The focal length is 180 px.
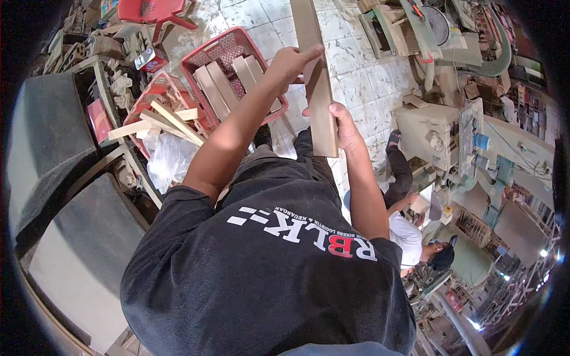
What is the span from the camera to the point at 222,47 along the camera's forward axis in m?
0.879

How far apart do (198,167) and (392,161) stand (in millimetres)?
1548

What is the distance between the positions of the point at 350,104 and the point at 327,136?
3.899 ft

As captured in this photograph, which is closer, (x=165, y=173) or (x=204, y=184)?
(x=204, y=184)

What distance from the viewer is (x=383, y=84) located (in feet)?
4.338

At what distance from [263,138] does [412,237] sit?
4.039 feet

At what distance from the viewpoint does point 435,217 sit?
1296 mm

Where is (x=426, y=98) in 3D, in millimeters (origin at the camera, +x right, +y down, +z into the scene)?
(1521, -914, 1432)

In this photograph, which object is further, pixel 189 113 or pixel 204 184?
pixel 189 113

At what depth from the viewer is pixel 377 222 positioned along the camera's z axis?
387 millimetres

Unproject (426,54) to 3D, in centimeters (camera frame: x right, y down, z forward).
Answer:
(88.2, -80.7, 69.3)

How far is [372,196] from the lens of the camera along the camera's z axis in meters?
0.394

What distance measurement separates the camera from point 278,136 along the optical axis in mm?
1350

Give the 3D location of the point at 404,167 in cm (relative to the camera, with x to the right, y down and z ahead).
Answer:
(95.8, -11.1, 128.8)

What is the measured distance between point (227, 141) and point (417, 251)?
1.248m

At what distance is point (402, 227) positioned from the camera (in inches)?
37.13

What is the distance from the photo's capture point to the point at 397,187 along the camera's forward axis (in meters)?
1.247

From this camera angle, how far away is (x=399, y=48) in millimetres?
894

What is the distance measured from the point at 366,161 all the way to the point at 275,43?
115.4 centimetres

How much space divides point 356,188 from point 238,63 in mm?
982
